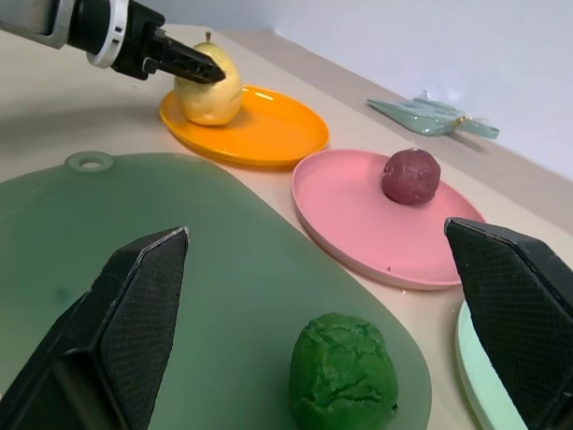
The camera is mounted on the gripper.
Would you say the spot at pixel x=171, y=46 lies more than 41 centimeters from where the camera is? No.
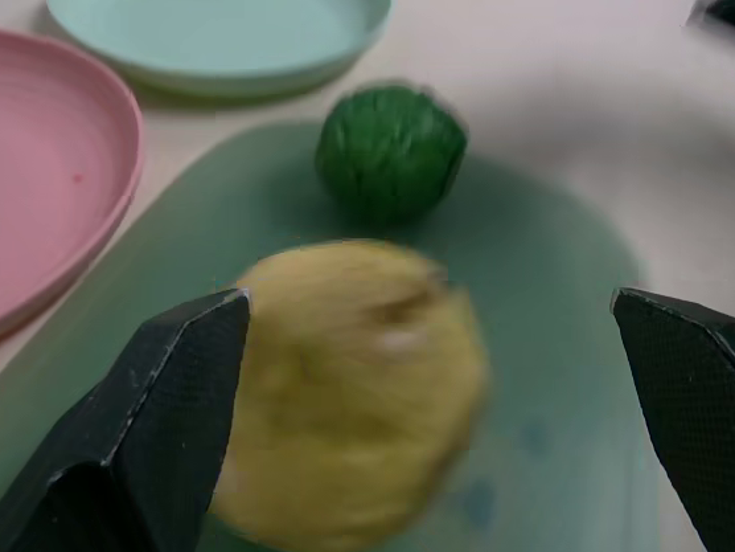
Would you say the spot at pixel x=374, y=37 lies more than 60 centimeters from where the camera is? No.
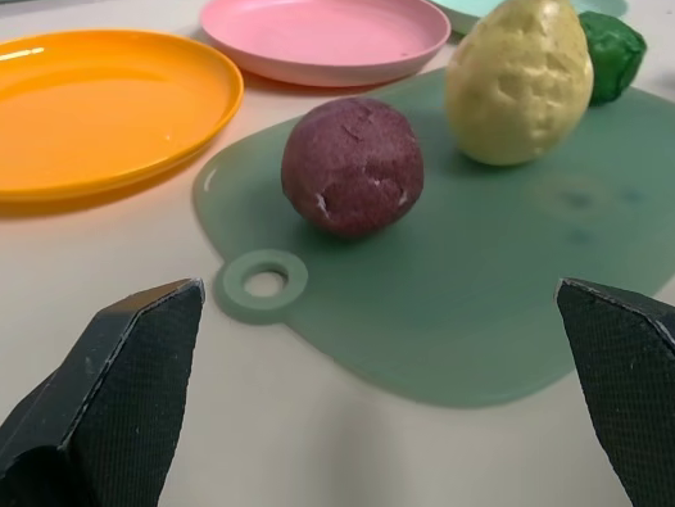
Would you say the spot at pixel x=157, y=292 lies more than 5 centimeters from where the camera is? Yes.
